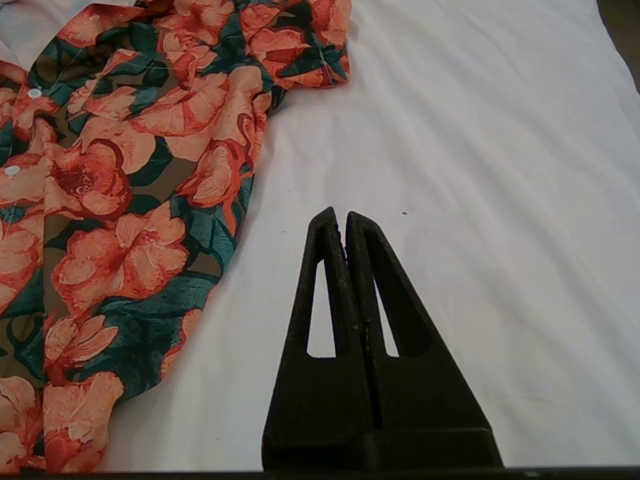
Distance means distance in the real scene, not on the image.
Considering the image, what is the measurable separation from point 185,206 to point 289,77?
6.38 inches

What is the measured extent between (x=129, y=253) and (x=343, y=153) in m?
0.194

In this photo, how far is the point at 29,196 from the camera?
0.348m

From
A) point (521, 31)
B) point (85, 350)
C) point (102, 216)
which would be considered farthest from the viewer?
point (521, 31)

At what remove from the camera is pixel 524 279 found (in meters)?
0.301

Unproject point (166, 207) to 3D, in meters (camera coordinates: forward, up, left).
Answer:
(0.329, 0.026, 0.121)

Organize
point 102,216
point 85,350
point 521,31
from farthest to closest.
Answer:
point 521,31 → point 102,216 → point 85,350

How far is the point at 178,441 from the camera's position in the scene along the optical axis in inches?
9.95

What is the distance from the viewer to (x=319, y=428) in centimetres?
6.8

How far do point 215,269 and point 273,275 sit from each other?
0.042m

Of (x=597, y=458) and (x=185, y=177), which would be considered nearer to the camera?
(x=597, y=458)

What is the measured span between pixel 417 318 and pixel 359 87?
36.7 cm

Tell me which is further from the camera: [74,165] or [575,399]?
[74,165]

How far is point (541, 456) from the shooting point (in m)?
0.243

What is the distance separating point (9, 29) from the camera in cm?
47.6

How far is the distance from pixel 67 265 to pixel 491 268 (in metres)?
0.305

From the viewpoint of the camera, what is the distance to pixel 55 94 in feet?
1.351

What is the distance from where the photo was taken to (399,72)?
0.429 meters

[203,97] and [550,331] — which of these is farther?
[203,97]

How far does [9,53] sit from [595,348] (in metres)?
0.607

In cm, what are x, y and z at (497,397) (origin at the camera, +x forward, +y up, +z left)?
(26.0, -9.6, -10.8)

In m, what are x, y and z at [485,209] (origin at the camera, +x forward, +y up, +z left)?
(0.336, 0.024, -0.129)

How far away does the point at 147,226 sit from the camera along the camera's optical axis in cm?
32.1
